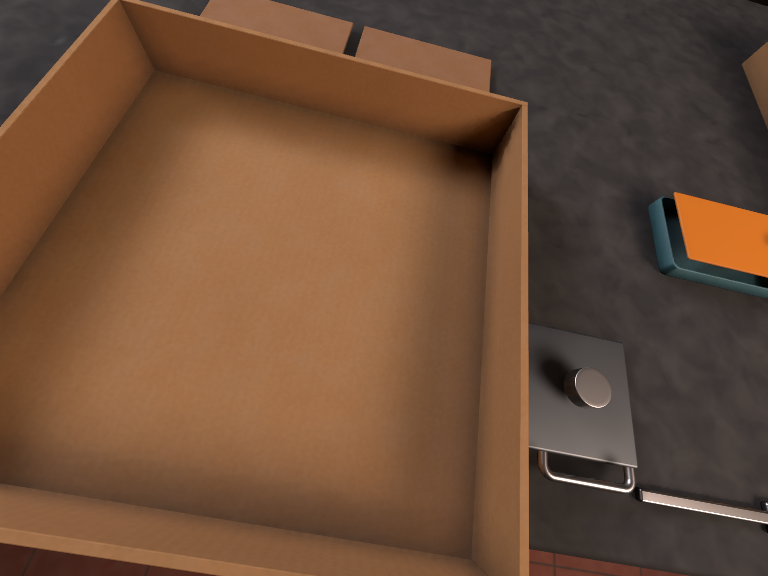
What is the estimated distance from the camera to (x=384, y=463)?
340 millimetres

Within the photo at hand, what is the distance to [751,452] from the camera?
0.410 metres

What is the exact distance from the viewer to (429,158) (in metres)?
0.503

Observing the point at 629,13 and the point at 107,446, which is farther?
the point at 629,13

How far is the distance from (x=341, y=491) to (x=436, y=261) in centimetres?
28.3

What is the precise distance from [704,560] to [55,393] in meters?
0.692

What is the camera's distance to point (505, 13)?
2.279ft

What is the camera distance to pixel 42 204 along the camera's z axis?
368 millimetres

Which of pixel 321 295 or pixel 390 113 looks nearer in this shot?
pixel 321 295

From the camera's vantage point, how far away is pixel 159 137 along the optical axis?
1.468 ft

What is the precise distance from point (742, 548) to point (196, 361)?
2.074 ft

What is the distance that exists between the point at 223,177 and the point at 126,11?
0.768ft

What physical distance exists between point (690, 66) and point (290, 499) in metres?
1.099

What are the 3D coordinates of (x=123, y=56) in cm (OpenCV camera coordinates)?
(-33.9, -30.1, 43.1)

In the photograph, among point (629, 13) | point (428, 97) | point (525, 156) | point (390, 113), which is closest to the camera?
point (525, 156)

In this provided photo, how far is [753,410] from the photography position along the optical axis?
432 millimetres

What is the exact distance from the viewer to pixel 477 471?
13.59 inches

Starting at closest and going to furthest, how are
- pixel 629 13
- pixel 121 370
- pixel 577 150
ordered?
pixel 121 370 → pixel 577 150 → pixel 629 13

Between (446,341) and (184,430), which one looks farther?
(446,341)

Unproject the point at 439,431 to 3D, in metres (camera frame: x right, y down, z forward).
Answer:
(0.060, 0.156, 0.359)

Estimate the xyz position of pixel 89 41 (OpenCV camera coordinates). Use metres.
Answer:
(-0.340, -0.284, 0.382)

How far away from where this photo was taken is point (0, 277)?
34.2 centimetres

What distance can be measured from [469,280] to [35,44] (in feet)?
2.350
